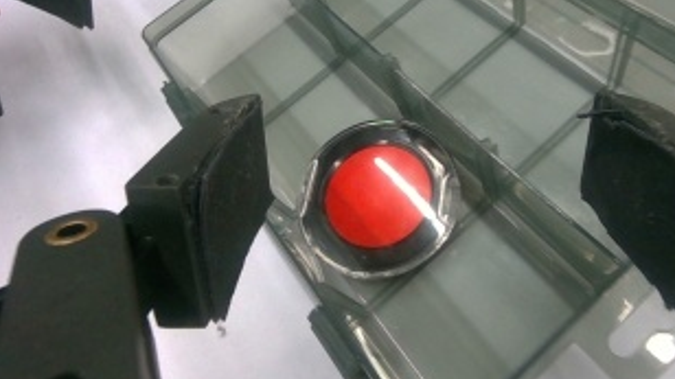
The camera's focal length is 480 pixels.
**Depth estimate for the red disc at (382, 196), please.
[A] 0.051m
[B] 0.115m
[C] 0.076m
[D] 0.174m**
[D]

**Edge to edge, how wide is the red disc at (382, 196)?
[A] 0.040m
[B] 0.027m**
[A]

